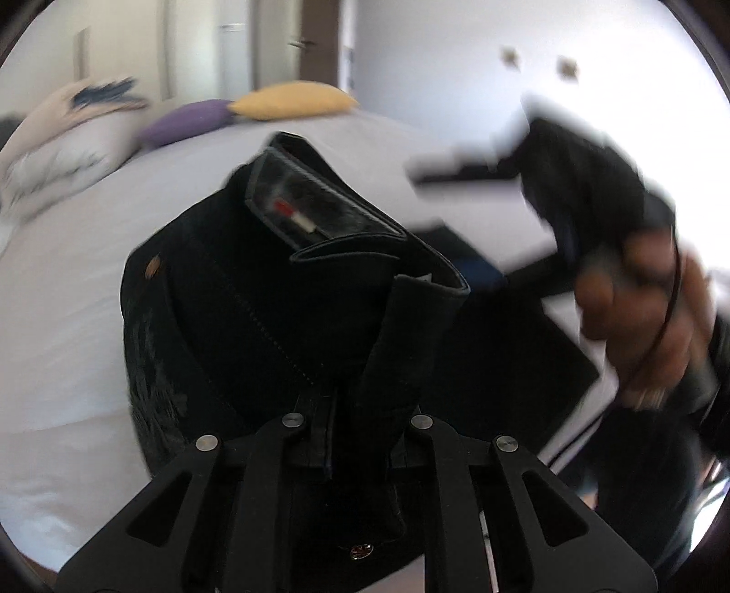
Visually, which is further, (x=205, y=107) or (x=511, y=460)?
(x=205, y=107)

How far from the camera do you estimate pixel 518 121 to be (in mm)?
1084

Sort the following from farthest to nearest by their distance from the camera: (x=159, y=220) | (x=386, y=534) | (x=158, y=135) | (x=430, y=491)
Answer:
(x=158, y=135)
(x=159, y=220)
(x=386, y=534)
(x=430, y=491)

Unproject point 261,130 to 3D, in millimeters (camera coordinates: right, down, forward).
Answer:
(-326, -595, 856)

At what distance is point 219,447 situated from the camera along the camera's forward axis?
6.8cm

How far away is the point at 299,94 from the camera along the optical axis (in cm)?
83.1

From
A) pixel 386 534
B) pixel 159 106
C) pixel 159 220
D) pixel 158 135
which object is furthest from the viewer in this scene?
pixel 159 106

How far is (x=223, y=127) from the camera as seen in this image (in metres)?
0.89

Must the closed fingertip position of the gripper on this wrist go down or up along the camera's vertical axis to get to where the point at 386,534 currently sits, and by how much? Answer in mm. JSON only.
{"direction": "down", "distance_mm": 56}

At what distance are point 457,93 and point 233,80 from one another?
241.8 cm

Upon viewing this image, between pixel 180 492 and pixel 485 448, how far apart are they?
0.293 feet

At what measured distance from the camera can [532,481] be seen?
51 millimetres

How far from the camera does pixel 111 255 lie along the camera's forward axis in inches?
13.74

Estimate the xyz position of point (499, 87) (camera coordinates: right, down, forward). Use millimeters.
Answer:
(817, -1140, 1065)

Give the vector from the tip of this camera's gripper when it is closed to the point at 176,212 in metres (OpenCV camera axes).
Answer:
(-0.326, -0.189, 0.303)

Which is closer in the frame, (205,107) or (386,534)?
(386,534)

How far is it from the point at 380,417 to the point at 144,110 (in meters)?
1.58

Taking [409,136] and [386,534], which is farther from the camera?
[409,136]

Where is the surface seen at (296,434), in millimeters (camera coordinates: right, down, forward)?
(-16, 41, 75)

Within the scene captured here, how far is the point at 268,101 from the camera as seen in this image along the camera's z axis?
2.614 ft

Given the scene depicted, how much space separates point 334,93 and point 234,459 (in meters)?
1.16

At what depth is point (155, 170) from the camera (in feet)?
2.10

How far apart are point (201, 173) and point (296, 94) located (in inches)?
21.01

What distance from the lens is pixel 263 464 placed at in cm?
6.0

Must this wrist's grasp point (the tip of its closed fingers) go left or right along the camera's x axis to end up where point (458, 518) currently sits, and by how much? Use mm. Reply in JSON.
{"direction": "right", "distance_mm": 23}

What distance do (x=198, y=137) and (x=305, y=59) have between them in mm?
2219

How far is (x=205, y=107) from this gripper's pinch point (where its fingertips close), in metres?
1.22
